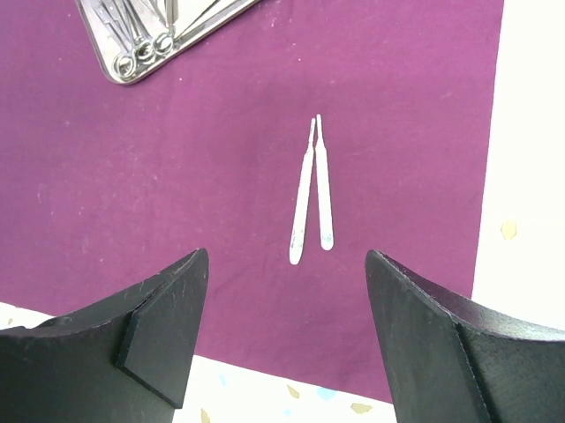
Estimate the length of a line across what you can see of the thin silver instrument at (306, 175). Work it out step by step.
Real size ≈ 13.7 cm
Opposite edges: (294, 264), (314, 119)
Size in pixels = √((314 − 294)² + (264 − 119)²) = 146 px
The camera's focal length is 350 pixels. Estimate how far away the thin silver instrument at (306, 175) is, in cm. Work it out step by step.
Distance from the camera = focal length × real size ÷ size in pixels = 350 × 13.7 ÷ 146 = 32.8 cm
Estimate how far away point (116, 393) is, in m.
0.071
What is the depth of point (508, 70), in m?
0.284
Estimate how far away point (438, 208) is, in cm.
29.2
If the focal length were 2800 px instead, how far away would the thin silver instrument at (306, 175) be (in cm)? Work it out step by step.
Distance from the camera = focal length × real size ÷ size in pixels = 2800 × 13.7 ÷ 146 = 262.7 cm
